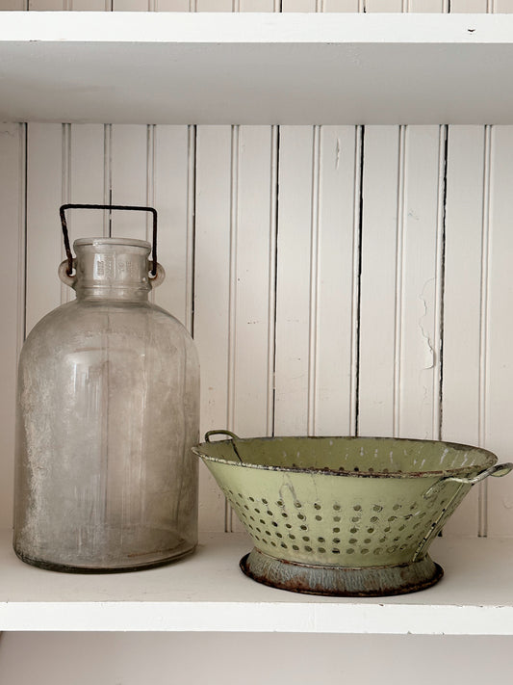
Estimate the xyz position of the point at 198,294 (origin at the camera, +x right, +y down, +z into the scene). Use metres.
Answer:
(-0.07, -0.06, 0.95)

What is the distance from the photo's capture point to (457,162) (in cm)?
94

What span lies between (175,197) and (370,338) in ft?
0.97

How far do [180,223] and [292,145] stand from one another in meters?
0.17

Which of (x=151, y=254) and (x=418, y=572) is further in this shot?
(x=151, y=254)

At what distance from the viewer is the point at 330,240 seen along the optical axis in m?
0.95

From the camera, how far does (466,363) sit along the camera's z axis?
94 centimetres

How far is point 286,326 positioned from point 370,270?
12 cm

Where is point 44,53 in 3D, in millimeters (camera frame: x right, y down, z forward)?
(-191, -260, 695)

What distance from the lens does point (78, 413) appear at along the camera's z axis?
0.77 meters

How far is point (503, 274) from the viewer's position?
94 cm

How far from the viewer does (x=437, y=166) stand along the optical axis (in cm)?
95

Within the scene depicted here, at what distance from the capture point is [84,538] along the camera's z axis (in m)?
0.76

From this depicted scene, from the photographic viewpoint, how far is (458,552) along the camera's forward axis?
0.86m

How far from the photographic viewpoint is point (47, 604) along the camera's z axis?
0.66 metres

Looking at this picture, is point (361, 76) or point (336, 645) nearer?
point (361, 76)

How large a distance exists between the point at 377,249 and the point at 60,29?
46 cm

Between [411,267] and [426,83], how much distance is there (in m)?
0.24

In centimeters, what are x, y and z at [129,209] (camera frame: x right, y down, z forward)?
(-14, -15, 87)

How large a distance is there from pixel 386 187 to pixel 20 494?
554 millimetres
